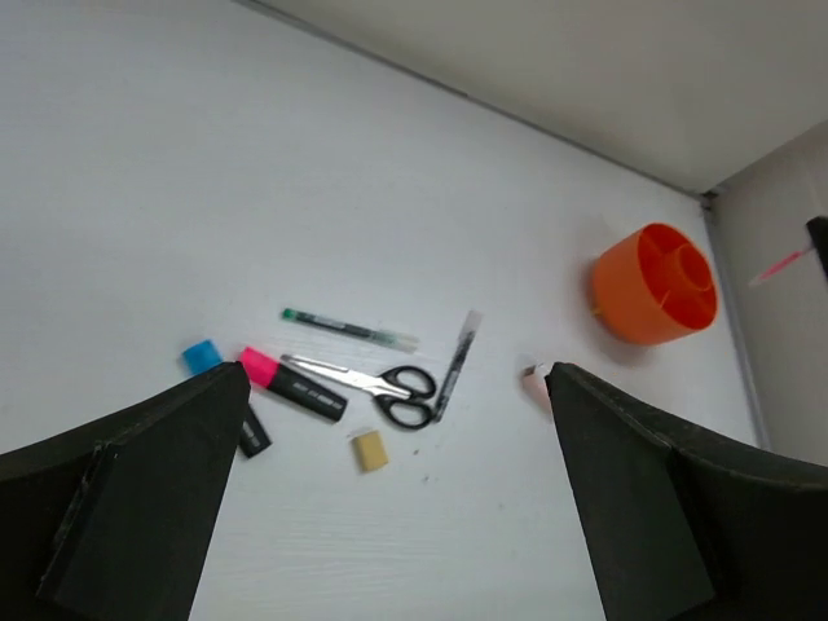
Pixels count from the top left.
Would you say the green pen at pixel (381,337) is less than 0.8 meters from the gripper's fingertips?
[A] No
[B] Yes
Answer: [B]
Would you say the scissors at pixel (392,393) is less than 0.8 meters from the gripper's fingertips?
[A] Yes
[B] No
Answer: [A]
